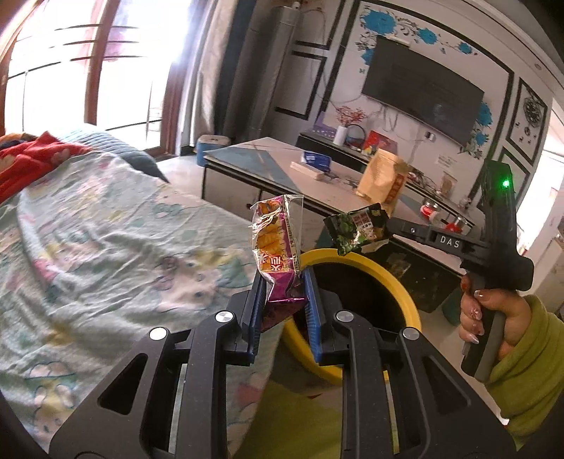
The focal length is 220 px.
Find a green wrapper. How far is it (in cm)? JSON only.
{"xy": [356, 230], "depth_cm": 25.2}
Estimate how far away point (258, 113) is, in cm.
209.8
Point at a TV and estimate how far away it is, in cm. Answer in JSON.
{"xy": [423, 88], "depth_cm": 149.6}
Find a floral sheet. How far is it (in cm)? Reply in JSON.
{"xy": [106, 247], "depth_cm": 20.2}
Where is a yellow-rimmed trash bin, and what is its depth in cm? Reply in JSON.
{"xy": [365, 294], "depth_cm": 42.7}
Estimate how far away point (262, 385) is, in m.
0.16
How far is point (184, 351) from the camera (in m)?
0.06
